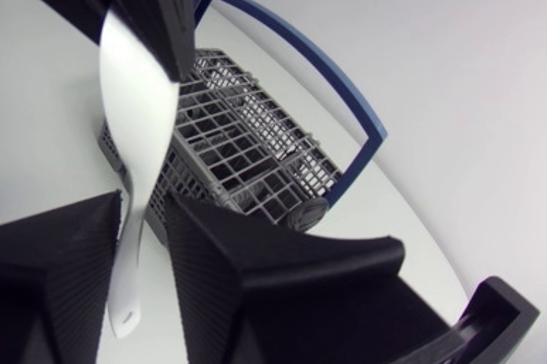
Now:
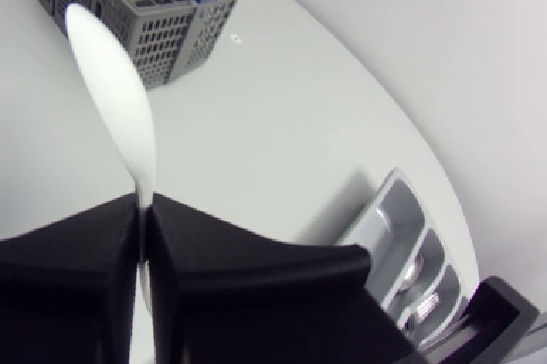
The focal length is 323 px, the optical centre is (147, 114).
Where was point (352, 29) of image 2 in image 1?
[401, 162]
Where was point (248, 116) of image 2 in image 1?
hidden
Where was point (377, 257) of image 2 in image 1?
out of view
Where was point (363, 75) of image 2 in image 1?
[408, 212]
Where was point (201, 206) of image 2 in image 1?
out of view
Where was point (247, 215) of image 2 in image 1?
out of view
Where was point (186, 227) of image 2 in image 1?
on the gripper
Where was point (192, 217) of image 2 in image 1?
on the gripper
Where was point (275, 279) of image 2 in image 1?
on the gripper
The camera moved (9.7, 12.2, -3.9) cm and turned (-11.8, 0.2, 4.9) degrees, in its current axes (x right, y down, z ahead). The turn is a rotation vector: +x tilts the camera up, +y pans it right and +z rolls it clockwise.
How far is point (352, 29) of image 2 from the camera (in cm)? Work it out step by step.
In image 1: (401, 162)
Lens distortion: too large to triangulate
Depth by eye ≈ 54.3 cm
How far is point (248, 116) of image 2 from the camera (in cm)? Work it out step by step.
In image 1: hidden, so can't triangulate
Depth by eye ≈ 37.2 cm
